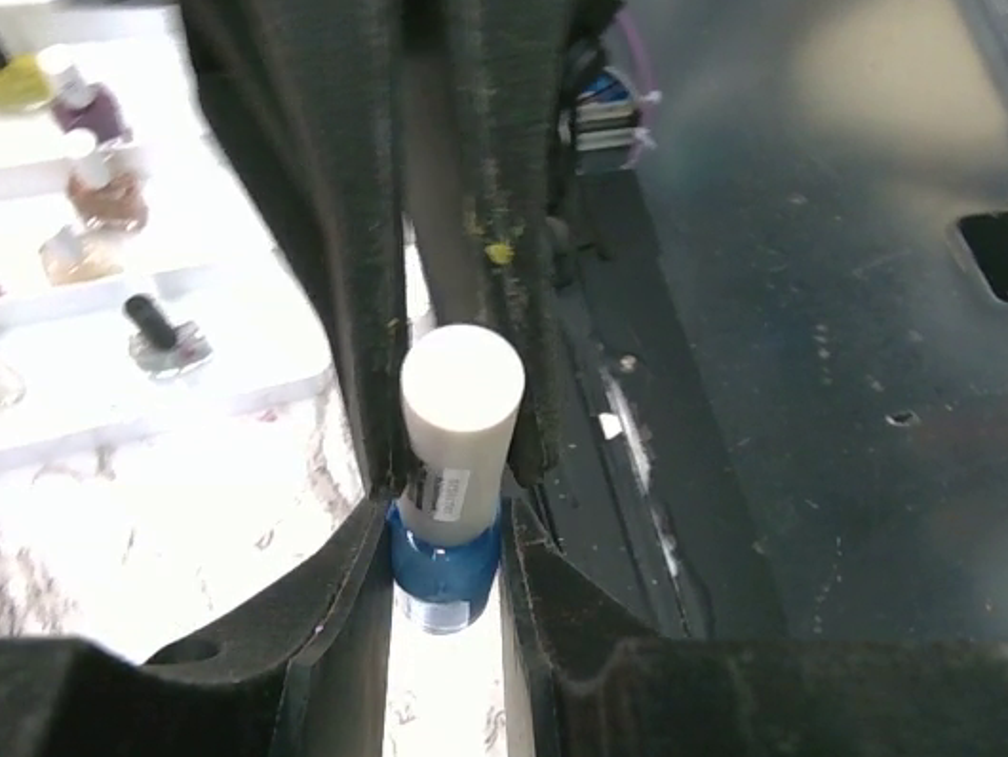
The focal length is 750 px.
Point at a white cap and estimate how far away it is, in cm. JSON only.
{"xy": [84, 153], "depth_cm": 37.2}
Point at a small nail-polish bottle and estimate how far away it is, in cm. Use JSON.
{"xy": [84, 105], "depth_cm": 41.0}
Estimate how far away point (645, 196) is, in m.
0.514
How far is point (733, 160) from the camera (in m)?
0.538
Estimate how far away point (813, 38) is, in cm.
58.8
